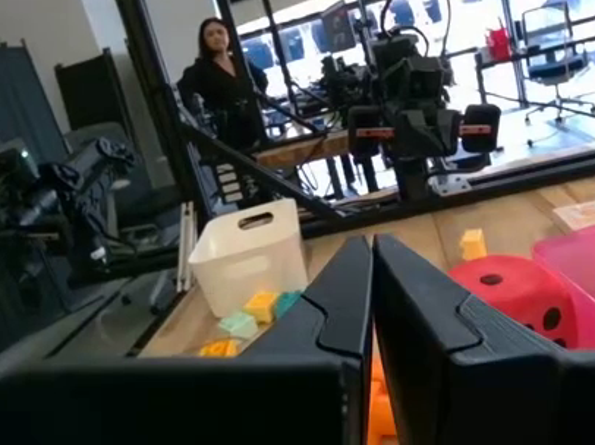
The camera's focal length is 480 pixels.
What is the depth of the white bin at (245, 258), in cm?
58.7
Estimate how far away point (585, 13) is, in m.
4.059
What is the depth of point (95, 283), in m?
0.858
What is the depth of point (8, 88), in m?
2.891
